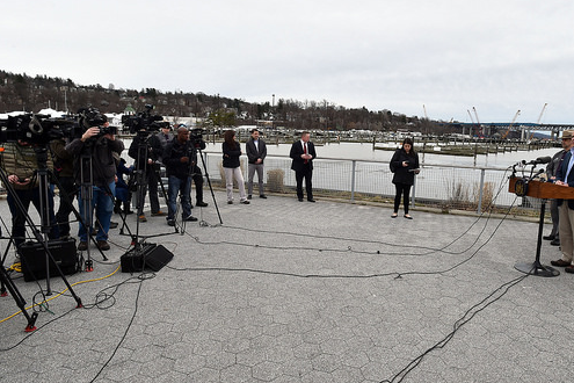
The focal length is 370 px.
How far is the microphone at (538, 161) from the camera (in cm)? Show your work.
Edge pixels: (521, 162), (551, 159)
Actual size across the view ≈ 39.5 cm
Size in pixels = √((551 - 521)² + (162 - 159)²) = 30 px
Depth = focal length · actual size / size in pixels = 370 · 39.5 / 30 = 487.2 cm
